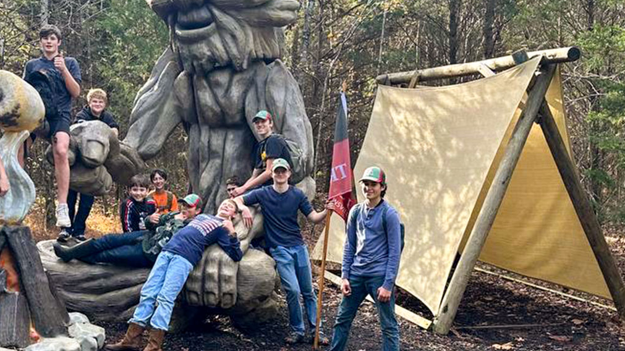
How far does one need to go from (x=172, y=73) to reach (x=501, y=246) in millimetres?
3974

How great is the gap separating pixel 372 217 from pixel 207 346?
4.64 ft

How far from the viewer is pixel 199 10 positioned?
4.52 m

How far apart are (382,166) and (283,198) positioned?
2.36 meters

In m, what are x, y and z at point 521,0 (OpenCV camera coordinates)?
(3.09, -2.62, 10.64)

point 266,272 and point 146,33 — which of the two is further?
point 146,33

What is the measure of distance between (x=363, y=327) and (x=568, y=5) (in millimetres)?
6189

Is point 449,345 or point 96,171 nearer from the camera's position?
point 96,171

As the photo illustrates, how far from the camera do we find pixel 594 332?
5745 mm

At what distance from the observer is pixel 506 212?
22.8 ft

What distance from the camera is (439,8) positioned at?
38.2 feet

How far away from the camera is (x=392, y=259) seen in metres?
3.97

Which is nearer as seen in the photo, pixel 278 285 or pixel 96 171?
pixel 96 171

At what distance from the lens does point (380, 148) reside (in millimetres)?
6948

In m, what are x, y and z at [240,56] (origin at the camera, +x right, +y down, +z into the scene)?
(-0.49, -0.81, 4.61)

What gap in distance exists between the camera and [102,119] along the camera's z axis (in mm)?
4978

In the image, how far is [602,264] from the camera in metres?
5.90

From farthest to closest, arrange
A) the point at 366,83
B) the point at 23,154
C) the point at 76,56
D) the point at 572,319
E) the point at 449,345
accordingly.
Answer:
the point at 366,83
the point at 76,56
the point at 572,319
the point at 449,345
the point at 23,154

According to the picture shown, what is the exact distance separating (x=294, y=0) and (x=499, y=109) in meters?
1.88

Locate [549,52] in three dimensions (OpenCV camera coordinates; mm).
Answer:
(1662, -877, 5070)

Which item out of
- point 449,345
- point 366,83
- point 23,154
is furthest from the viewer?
point 366,83

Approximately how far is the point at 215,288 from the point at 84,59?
23.6 feet

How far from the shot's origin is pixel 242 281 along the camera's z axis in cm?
426
